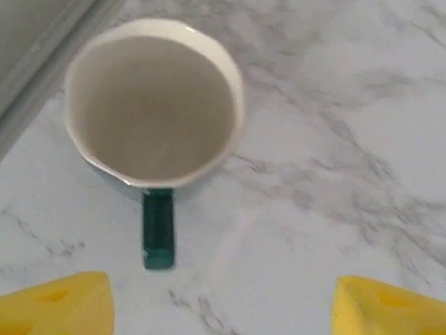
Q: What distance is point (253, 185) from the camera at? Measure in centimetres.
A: 32.7
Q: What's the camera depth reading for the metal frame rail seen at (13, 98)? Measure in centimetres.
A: 32.0
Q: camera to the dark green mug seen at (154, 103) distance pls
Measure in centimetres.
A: 22.5
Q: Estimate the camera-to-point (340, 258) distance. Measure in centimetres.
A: 32.2
